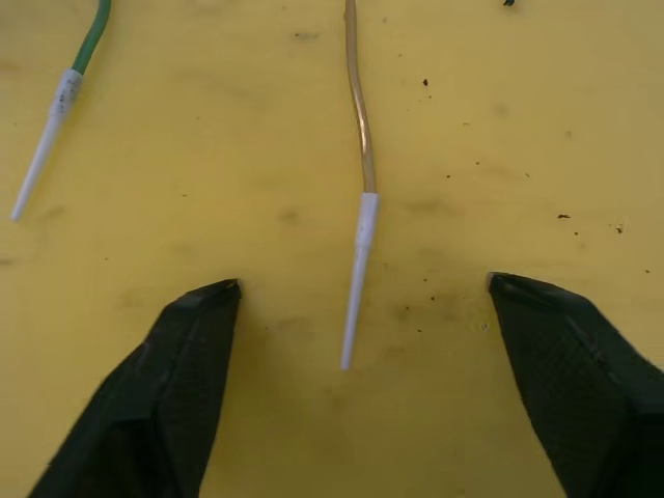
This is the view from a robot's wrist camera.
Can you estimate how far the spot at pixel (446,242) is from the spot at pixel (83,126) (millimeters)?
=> I'd say 107mm.
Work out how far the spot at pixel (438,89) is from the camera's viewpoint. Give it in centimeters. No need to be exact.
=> It's about 12cm away.
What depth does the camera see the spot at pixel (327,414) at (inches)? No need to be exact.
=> It's 4in away.
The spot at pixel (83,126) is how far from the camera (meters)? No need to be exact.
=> Roughly 0.11m from the viewpoint.
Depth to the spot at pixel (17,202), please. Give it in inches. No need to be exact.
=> The spot at pixel (17,202) sits about 4in away.
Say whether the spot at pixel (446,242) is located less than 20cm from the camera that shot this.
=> Yep.
